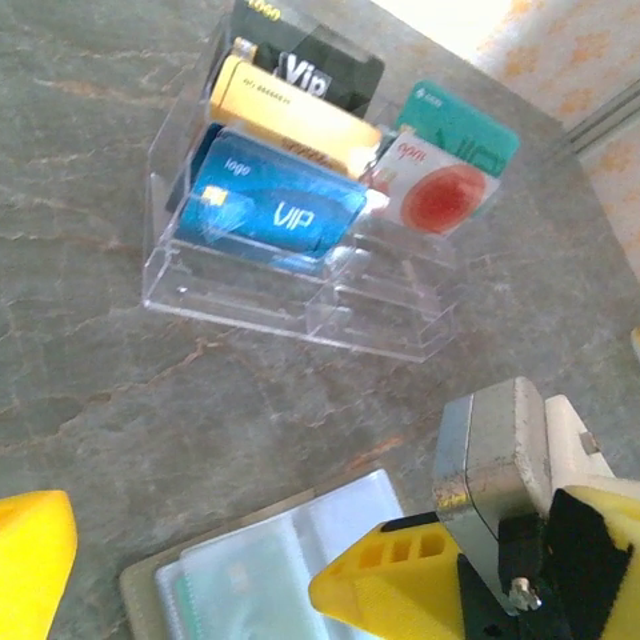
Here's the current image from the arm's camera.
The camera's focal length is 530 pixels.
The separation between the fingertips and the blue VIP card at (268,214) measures 8 in.
